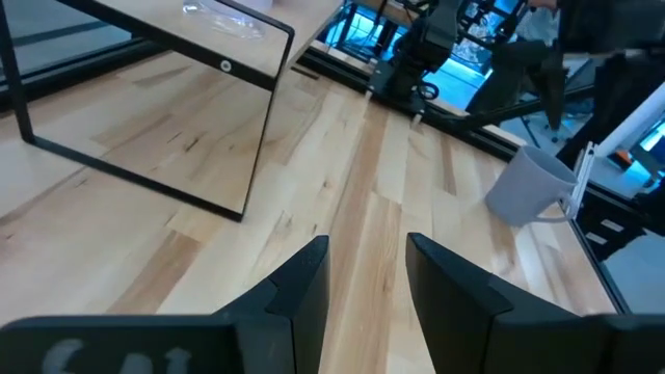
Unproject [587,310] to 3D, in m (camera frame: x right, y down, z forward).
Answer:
(0.324, 0.154, 0.429)

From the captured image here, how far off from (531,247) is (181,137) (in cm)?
49.8

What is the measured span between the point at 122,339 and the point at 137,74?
1.639 ft

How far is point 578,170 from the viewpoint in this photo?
639 mm

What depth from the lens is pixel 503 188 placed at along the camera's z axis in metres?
0.506

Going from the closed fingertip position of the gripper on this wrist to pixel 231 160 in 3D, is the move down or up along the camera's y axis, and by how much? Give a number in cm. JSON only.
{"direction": "up", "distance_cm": 5.3}

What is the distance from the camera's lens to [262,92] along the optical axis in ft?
1.737

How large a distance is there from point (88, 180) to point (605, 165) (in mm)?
4618

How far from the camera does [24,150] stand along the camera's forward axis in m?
0.293

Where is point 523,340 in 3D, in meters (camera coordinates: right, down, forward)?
(0.028, 0.023, 0.050)

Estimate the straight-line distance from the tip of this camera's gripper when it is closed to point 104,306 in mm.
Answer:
214

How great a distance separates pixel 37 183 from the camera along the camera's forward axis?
0.275 metres

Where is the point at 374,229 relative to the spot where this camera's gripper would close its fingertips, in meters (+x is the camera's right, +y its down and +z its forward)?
(0.035, 0.026, 0.282)

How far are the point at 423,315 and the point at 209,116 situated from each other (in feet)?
1.339

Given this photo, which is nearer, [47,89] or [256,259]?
[256,259]

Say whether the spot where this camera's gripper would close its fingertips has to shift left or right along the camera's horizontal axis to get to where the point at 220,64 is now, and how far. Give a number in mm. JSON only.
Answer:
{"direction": "left", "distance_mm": 91}

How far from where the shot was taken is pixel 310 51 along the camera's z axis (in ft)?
2.270

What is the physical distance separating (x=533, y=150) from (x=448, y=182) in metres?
0.131

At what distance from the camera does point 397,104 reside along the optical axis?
26.08 inches

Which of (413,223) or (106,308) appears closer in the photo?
(106,308)

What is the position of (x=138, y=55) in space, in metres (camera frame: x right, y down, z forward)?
(-0.273, -0.187, 0.461)

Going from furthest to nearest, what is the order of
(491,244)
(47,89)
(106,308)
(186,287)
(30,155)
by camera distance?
(491,244) → (47,89) → (30,155) → (186,287) → (106,308)

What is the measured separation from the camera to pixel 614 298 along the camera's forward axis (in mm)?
472

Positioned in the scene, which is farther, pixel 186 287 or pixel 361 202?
pixel 361 202

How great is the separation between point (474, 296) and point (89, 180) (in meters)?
0.338

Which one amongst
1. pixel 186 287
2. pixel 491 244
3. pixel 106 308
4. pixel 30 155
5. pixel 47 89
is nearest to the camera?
pixel 106 308

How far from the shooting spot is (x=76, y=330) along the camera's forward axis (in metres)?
0.035
